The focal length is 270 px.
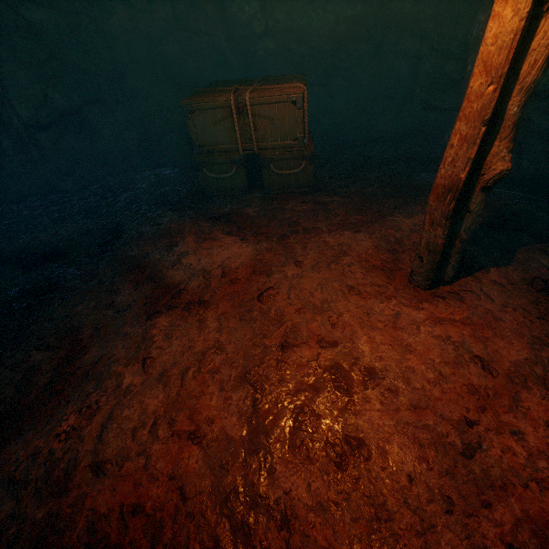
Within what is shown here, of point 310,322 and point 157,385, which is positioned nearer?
point 157,385

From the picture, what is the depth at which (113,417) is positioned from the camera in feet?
7.57

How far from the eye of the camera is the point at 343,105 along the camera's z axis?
7.21 m

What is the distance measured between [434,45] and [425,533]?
8059mm

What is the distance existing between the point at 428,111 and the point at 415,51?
1.35 m

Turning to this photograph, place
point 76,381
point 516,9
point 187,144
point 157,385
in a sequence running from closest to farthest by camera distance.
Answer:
point 516,9, point 157,385, point 76,381, point 187,144

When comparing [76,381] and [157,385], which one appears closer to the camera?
[157,385]

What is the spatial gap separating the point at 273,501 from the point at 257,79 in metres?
6.55

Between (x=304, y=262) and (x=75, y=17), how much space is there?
26.4 feet

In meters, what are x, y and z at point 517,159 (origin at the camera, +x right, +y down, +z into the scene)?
(4.38, -2.08, 4.95)

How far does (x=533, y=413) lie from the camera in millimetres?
2100

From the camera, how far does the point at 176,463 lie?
207cm

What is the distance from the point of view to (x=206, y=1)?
6363 mm

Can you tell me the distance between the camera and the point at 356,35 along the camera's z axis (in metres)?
6.31

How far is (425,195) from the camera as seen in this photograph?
4785mm

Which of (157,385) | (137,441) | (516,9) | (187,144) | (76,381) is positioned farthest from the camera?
(187,144)

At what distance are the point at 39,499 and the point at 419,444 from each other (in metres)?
2.74

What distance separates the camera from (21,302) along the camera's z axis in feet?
12.1

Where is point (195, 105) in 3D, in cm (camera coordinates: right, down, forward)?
(-131, -281, 455)

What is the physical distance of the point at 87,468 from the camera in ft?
6.66

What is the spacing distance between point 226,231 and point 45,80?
5.94 metres

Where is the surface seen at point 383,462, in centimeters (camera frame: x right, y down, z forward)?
(79, 137, 199)

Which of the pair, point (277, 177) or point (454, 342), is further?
point (277, 177)
